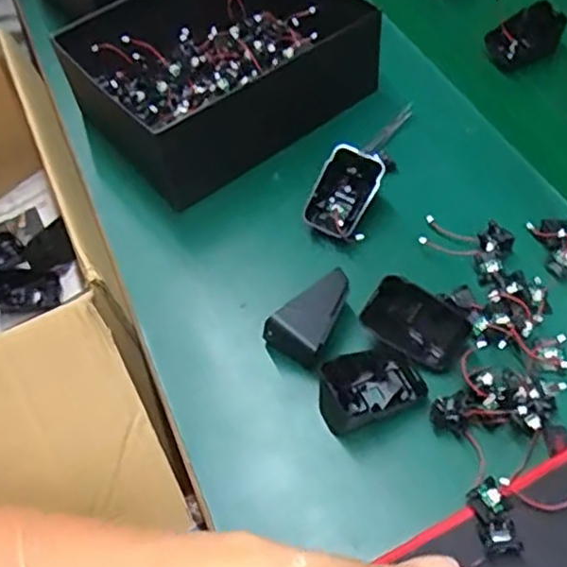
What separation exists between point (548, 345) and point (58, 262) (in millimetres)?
511

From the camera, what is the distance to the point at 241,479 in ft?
1.484

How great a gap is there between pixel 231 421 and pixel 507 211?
295 millimetres

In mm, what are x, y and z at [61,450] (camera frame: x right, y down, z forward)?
(-148, 111, 455)

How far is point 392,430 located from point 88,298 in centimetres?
22.5

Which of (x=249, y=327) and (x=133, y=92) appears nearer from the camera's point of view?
(x=249, y=327)

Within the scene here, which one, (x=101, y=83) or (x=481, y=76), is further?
(x=481, y=76)

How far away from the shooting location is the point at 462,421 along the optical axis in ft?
1.465

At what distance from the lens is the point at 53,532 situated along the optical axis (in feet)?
1.184

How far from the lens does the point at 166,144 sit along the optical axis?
1.979ft

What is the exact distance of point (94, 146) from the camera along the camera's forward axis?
25.66 inches

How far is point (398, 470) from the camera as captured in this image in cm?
44.3

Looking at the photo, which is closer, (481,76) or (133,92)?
(133,92)

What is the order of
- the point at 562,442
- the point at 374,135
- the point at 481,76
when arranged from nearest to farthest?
the point at 562,442 → the point at 374,135 → the point at 481,76

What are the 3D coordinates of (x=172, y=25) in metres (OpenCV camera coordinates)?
(-0.106, -0.247, 0.636)

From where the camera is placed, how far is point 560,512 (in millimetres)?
409

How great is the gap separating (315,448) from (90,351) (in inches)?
6.50

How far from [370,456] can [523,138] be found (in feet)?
1.897

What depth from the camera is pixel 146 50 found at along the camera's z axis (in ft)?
1.981

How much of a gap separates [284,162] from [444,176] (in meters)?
0.141

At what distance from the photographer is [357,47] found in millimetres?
574

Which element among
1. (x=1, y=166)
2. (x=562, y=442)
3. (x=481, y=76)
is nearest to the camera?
(x=562, y=442)

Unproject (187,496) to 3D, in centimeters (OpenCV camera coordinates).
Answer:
(-6.7, 14.8, 47.7)
